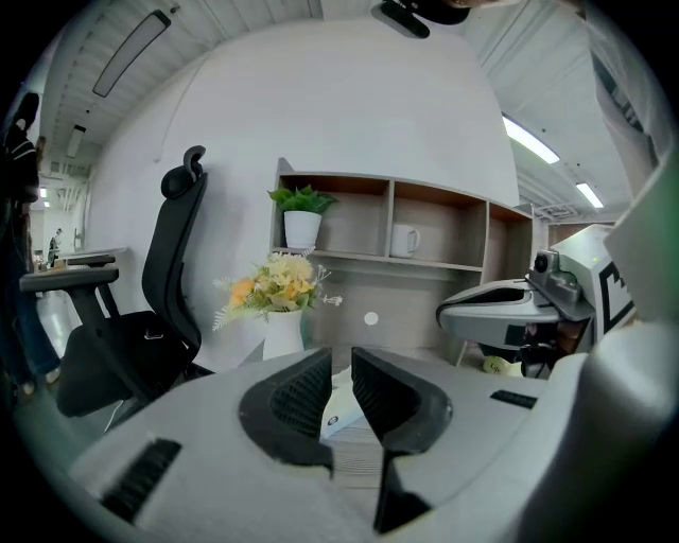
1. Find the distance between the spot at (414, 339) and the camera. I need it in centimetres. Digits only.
55.3
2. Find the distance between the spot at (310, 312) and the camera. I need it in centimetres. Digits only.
56.7
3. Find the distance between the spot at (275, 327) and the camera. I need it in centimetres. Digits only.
25.3
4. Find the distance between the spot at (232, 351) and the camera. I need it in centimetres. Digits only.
62.5
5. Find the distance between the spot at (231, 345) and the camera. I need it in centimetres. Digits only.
62.0
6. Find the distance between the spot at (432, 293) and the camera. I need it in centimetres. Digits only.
52.5
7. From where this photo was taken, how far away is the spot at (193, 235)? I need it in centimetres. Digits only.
56.8
